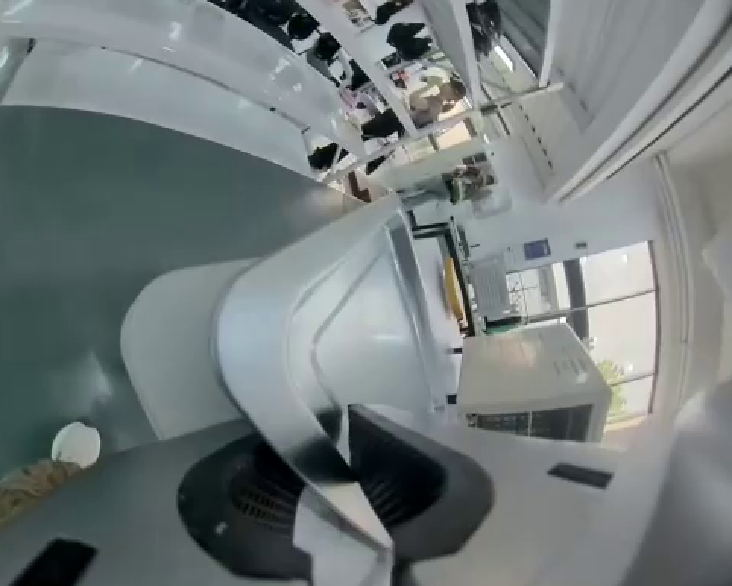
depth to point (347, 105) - 141 cm
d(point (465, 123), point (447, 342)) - 537 cm
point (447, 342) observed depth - 50 cm
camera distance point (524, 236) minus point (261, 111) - 237 cm
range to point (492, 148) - 367 cm
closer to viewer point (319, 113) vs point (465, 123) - point (319, 113)
